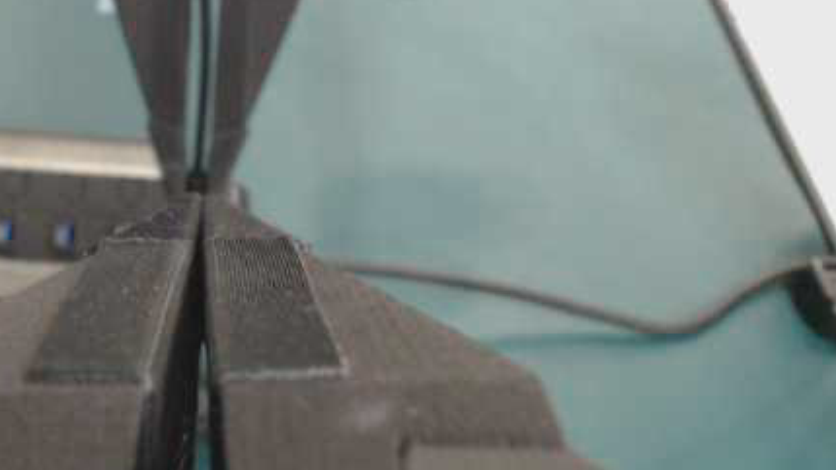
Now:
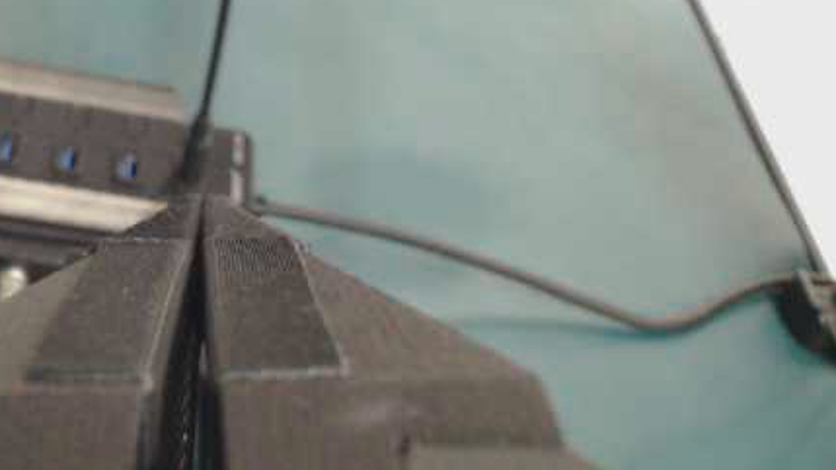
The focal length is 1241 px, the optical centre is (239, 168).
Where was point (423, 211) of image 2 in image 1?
[429, 231]
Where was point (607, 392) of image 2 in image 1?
[620, 407]
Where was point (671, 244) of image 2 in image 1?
[681, 240]
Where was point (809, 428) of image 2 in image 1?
[826, 424]
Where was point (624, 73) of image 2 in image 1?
[629, 57]
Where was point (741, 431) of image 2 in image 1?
[757, 435]
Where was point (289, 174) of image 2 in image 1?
[293, 205]
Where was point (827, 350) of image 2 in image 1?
out of view
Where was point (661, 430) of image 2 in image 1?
[676, 441]
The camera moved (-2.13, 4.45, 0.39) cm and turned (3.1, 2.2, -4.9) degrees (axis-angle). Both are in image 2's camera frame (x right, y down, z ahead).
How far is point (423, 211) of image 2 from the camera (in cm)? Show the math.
Match in image 1: (429, 231)
Lens distortion: small
Corrected for the turn = (429, 231) rotated by (-3.1, -2.2, 4.9) degrees = (372, 312)
Shift in y = 312 − 211 = 101 px
Pixels from centre = 312 − 168 = 144 px
Depth = (focal length × move down − pixels from centre × move ahead) ÷ shift = (1241 × 4.45 − 144 × 0.39) ÷ 101 = (5522.45 − 56.16) ÷ 101 = 5466.29 ÷ 101 = 54.1 cm
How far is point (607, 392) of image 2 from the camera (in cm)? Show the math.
Match in image 1: (620, 407)
Lens distortion: small
Corrected for the turn = (620, 407) rotated by (-3.1, -2.2, 4.9) degrees = (548, 504)
Shift in y = 504 − 392 = 112 px
Pixels from centre = 504 − 168 = 336 px
Depth = (focal length × move down − pixels from centre × move ahead) ÷ shift = (1241 × 4.45 − 336 × 0.39) ÷ 112 = (5522.45 − 131.04) ÷ 112 = 5391.41 ÷ 112 = 48.1 cm
